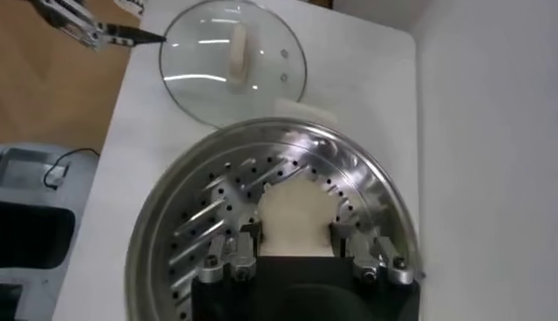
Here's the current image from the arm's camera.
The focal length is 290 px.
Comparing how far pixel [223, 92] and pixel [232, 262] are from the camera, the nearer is pixel [232, 262].
